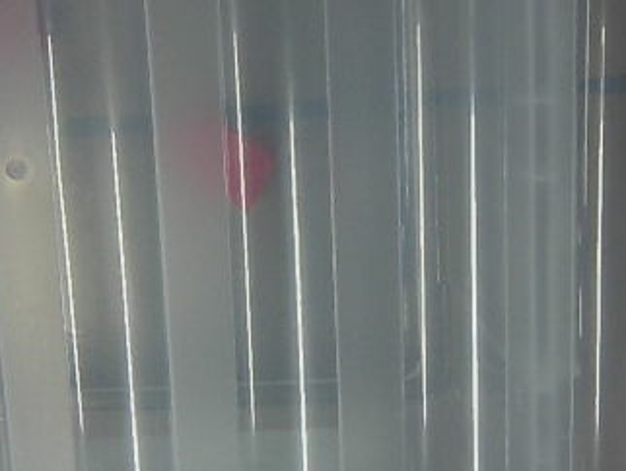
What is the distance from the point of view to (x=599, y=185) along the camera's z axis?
0.486 metres

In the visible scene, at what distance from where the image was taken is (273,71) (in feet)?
1.563

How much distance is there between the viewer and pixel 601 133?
48.0 centimetres

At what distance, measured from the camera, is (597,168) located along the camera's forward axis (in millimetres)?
484

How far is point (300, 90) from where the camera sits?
1.568ft
